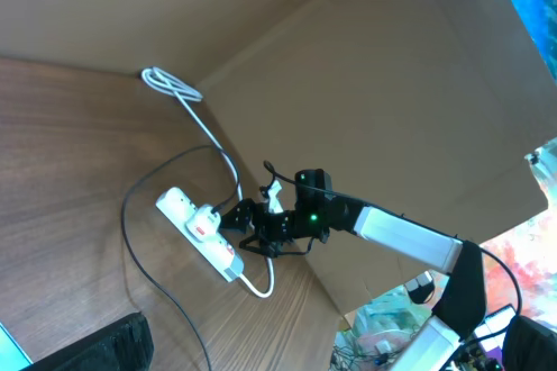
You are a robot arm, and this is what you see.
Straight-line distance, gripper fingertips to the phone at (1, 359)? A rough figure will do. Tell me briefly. Looks like 40 cm.
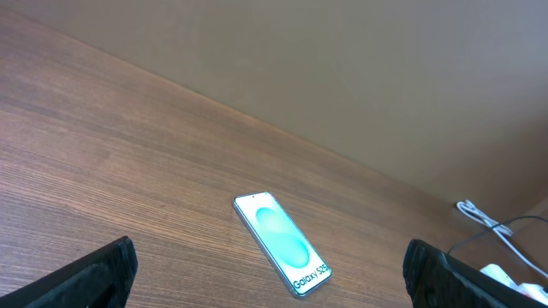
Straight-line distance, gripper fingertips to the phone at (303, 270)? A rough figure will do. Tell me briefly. Looks like 25 cm.
